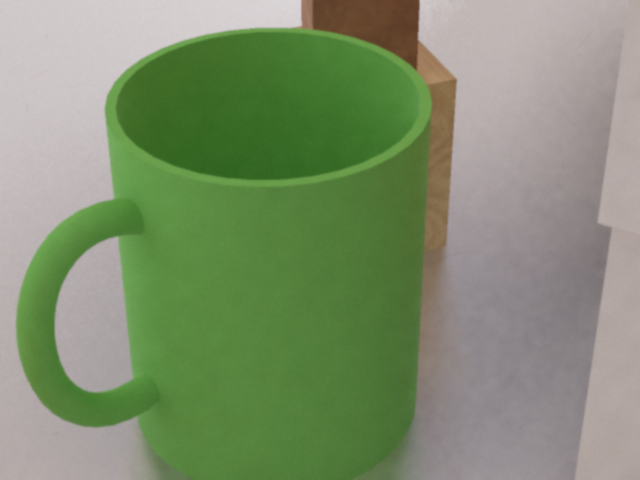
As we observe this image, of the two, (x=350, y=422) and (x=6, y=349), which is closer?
(x=350, y=422)

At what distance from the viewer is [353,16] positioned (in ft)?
1.423

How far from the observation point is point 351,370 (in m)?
0.369

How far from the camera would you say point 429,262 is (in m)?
0.482

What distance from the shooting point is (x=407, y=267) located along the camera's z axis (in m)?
0.368

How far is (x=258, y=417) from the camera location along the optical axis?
0.371 meters

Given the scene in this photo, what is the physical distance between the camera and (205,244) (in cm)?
34.1

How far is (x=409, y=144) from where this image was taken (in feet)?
1.130

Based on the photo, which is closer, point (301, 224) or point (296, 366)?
point (301, 224)

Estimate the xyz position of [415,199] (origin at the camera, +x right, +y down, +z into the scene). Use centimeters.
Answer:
(2.5, -1.1, 35.9)

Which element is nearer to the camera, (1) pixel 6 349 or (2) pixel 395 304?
(2) pixel 395 304

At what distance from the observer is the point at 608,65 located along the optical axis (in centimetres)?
60.6

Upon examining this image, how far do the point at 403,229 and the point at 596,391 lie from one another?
6.6 centimetres

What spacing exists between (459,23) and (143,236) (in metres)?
0.325

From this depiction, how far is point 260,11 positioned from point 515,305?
251mm

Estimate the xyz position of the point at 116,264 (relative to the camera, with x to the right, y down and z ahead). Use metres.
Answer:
(-0.072, 0.009, 0.481)

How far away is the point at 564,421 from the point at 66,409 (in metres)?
0.152
